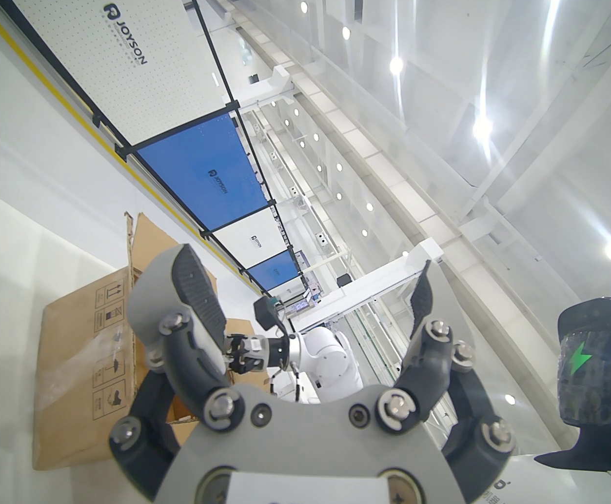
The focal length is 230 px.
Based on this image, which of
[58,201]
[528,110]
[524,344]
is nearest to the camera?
[58,201]

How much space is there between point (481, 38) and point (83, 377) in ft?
21.444

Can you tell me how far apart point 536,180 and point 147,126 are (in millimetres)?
6800

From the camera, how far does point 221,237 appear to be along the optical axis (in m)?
3.677

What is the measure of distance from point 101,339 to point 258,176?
2957mm

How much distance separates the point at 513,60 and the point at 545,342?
23.795ft

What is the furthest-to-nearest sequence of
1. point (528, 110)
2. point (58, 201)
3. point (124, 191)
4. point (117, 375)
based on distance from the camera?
1. point (528, 110)
2. point (124, 191)
3. point (58, 201)
4. point (117, 375)

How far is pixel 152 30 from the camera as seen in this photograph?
1.547 meters

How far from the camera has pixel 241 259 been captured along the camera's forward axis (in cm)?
436.6

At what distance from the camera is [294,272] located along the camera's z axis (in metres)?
5.574

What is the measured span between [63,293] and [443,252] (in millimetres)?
8211

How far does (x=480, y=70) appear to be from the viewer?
4.216 meters

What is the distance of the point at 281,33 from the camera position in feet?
31.278

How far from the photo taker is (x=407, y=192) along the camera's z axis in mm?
7932

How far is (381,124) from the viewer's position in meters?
7.839

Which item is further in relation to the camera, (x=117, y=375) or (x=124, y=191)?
(x=124, y=191)

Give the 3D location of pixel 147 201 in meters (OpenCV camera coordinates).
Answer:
(-1.537, -0.487, 2.233)

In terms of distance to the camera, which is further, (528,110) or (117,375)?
(528,110)

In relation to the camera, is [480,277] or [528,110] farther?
[480,277]

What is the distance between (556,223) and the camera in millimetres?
4592

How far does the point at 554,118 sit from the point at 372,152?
5537 millimetres

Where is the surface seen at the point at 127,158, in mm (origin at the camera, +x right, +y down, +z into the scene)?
(-1718, -902, 2193)

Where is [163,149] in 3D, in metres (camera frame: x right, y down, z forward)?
(-1.421, -1.026, 2.286)
